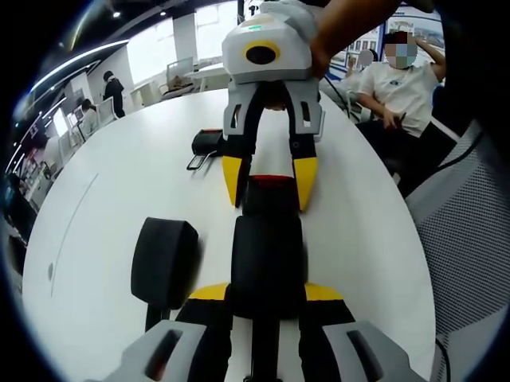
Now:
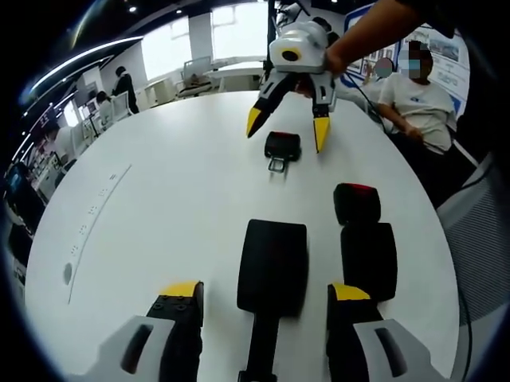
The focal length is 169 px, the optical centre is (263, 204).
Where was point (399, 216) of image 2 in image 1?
[338, 209]
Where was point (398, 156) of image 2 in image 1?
[357, 140]
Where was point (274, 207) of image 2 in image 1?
[184, 204]
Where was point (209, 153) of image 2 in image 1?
[151, 157]
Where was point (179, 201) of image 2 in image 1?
[120, 203]
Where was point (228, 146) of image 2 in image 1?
[168, 149]
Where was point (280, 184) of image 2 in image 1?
[196, 181]
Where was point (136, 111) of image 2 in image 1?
[122, 114]
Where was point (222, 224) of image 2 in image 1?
[141, 222]
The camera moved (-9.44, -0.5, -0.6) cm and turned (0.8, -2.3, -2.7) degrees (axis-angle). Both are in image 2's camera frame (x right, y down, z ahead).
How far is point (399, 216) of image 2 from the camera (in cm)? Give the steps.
In image 1: (338, 209)
Lens distortion: too large to triangulate
Estimated depth ≈ 17.2 cm
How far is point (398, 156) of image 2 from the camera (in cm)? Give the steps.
In image 1: (357, 140)
Lens distortion: too large to triangulate
Estimated depth ≈ 26.5 cm
